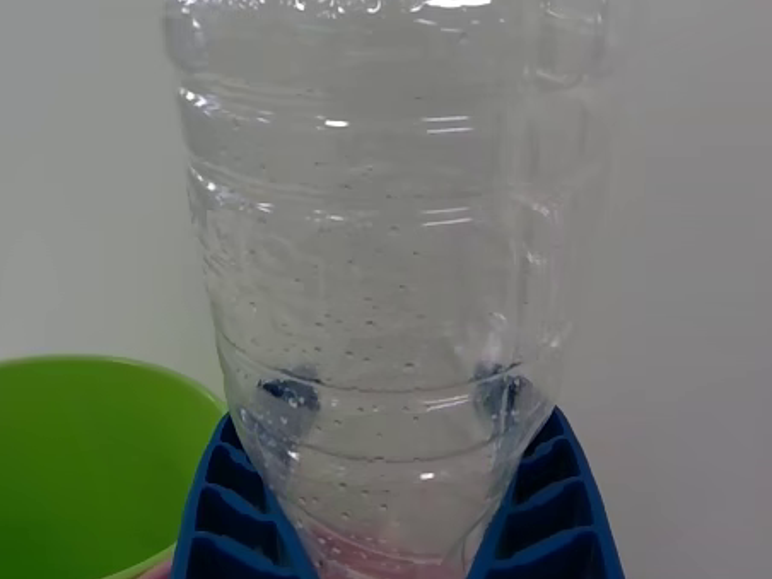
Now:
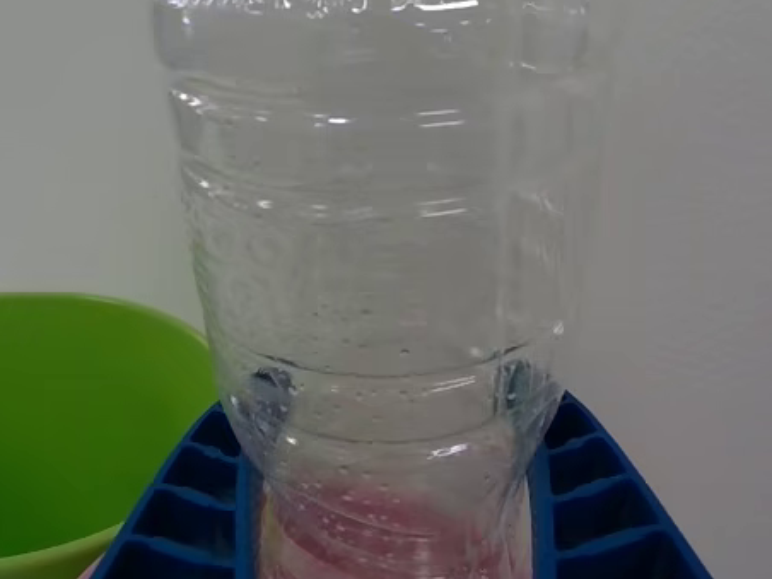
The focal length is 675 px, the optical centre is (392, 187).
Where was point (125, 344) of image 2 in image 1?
[142, 401]
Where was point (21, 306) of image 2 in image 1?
[49, 368]
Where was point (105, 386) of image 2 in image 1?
[123, 441]
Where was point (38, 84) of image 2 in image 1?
[65, 161]
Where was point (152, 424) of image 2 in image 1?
[166, 476]
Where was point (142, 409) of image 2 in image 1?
[157, 462]
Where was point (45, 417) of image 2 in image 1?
[68, 471]
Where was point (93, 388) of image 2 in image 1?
[112, 443]
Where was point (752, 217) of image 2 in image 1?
[712, 277]
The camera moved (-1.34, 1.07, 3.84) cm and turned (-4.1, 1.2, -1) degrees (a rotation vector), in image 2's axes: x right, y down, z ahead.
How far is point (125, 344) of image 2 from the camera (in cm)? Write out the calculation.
In image 1: (142, 401)
Lens distortion: small
With the camera's turn undone = (142, 401) rotated by (4.1, -1.2, 1) degrees = (128, 346)
Parallax in x = 128 - 125 = 3 px, too small to triangulate
Estimated depth ≈ 34.2 cm
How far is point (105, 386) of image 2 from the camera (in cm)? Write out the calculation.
In image 1: (123, 441)
Lens distortion: small
With the camera's turn undone = (123, 441) rotated by (4.1, -1.2, 1) degrees = (109, 384)
Parallax in x = 109 - 105 = 4 px, too small to triangulate
Estimated depth ≈ 34.7 cm
